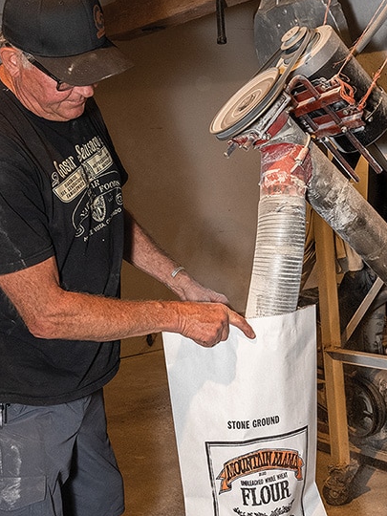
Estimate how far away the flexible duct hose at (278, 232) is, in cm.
139.9
